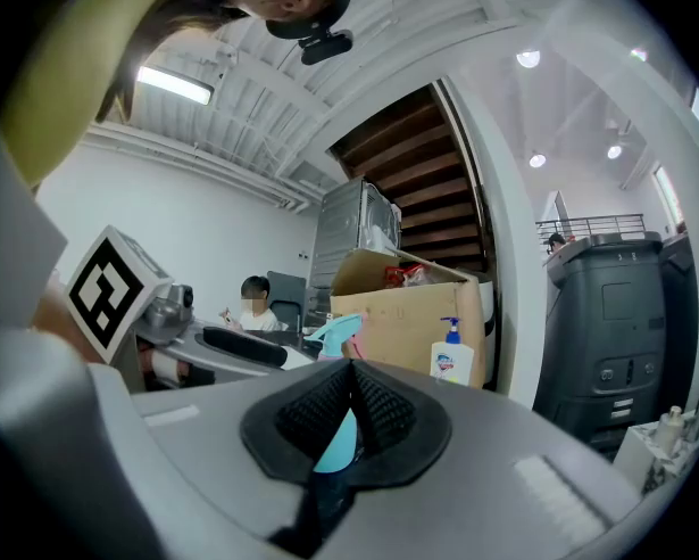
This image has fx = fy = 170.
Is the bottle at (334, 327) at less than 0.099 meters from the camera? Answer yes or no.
No
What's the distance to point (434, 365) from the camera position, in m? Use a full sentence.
In camera coordinates, point (434, 365) has a depth of 0.32 meters.
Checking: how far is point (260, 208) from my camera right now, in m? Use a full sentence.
Point (260, 208) appears at a camera distance of 2.42 meters.
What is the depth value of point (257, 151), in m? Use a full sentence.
From the lens, point (257, 151) is about 1.84 meters away.
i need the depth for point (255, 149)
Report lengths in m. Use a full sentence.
Point (255, 149) appears at a camera distance of 1.79 meters.
